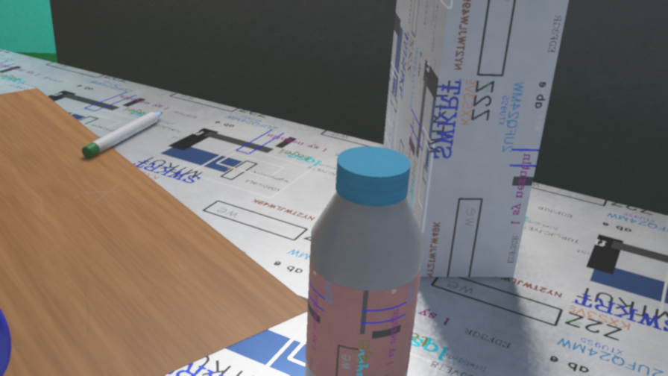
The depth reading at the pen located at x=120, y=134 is 0.568 m.
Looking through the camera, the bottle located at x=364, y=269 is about 0.281 m away.
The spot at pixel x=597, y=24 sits 0.633 m from the camera.
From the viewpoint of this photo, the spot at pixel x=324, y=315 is 0.299 m away.
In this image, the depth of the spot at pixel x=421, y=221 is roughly 0.402 m.
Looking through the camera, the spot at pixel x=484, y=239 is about 0.411 m away.
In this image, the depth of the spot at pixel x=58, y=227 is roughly 0.449 m.
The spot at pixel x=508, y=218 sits 0.405 m from the camera.
